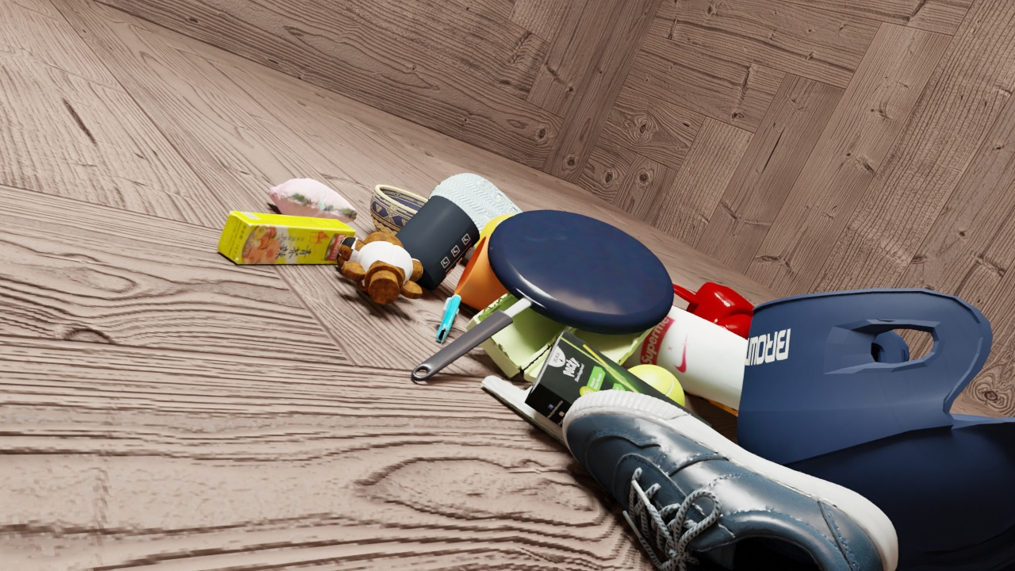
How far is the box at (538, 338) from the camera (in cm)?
71.2
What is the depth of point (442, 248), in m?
0.774
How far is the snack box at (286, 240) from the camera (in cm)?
69.7
